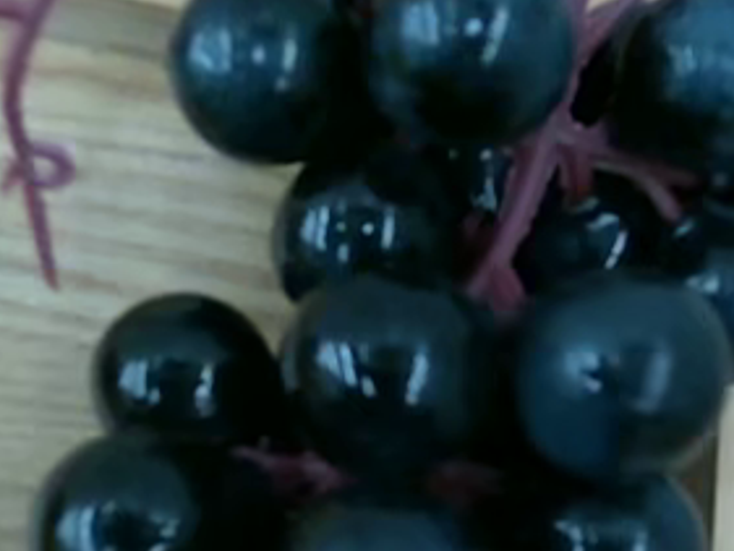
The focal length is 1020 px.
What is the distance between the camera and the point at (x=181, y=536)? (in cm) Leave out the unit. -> 9.8
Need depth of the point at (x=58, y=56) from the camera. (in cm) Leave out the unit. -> 15.4
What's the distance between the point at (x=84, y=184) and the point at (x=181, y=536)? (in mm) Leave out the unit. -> 67
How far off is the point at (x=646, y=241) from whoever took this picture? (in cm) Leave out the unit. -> 11.7
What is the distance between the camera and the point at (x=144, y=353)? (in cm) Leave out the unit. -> 11.1
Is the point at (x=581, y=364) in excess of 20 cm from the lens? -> No.
